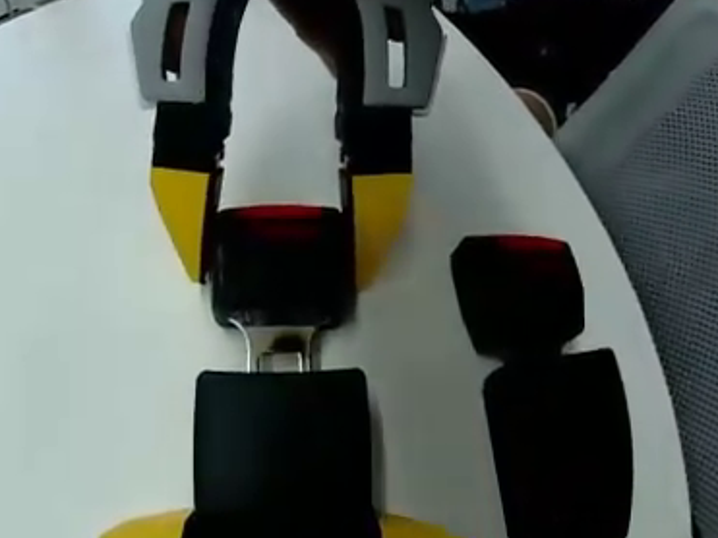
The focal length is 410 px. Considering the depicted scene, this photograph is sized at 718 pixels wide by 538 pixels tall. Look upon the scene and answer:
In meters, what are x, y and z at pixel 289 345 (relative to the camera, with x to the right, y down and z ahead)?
(-0.025, 0.028, 0.148)

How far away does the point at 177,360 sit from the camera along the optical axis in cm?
14.2

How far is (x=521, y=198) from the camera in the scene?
22.1cm

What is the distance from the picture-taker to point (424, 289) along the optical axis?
0.176 m

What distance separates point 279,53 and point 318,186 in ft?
0.514

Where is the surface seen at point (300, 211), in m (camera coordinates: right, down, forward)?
(-0.022, -0.022, 0.157)

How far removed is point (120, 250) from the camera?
165mm

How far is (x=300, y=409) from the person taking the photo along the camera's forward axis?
10.7cm

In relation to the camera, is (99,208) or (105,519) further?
(99,208)

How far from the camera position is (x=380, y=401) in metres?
0.146

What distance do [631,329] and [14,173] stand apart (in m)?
0.370

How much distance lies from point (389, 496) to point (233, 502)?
0.196ft

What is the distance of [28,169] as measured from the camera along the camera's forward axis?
188 millimetres

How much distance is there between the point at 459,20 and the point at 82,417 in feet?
3.509

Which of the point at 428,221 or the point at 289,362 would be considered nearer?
the point at 289,362

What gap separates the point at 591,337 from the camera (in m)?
0.179

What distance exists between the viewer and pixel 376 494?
0.417ft

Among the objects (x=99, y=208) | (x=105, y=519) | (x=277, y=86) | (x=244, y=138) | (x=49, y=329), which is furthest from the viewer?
(x=277, y=86)

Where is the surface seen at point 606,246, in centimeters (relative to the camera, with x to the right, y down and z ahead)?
(14.9, -1.7, 21.5)

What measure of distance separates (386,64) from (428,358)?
109 mm

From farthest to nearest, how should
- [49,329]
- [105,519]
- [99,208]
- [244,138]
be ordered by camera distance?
[244,138] → [99,208] → [49,329] → [105,519]

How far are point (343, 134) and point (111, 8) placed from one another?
1.536 ft
